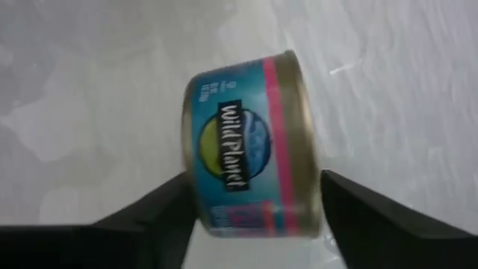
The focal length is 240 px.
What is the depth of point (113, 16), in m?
0.17
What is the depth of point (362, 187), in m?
0.09
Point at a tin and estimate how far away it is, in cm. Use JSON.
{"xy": [248, 130], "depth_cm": 8.0}
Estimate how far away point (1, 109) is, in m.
0.18
